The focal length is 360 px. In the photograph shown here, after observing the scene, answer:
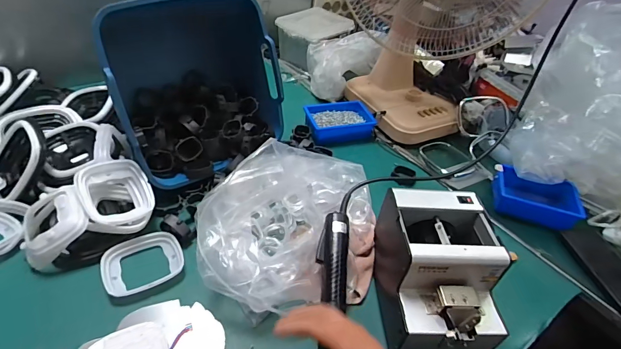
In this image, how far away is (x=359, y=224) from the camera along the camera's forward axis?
22.23 inches

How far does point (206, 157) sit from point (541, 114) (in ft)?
2.26

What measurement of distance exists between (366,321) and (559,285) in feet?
1.07

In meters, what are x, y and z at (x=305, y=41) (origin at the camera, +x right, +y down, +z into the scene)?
(-0.015, -0.378, 1.016)

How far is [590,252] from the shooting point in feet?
2.01

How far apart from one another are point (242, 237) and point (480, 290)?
0.32 m

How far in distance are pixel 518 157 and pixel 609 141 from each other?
14.6cm

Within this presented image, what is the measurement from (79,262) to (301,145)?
0.43 m

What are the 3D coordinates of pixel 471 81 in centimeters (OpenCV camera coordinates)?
(41.7, -24.1, 92.8)

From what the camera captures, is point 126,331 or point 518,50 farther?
point 518,50

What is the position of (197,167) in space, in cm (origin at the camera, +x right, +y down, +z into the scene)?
(-20.2, -1.2, 63.9)

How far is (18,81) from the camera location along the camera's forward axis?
2.365 feet

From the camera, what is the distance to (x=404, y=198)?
51.8 cm

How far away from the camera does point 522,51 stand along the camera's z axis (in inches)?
42.70

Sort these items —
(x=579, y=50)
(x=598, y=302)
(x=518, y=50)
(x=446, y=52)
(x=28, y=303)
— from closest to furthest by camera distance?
(x=28, y=303) < (x=598, y=302) < (x=579, y=50) < (x=446, y=52) < (x=518, y=50)

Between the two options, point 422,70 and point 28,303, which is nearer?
point 28,303

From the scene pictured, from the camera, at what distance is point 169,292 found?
0.49 m

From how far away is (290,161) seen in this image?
1.964ft

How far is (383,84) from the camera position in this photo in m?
0.94

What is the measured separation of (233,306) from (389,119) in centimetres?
55.0

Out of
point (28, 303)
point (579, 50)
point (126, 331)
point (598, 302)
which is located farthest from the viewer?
point (579, 50)

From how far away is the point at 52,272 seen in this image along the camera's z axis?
51.8cm

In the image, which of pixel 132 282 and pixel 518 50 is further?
pixel 518 50
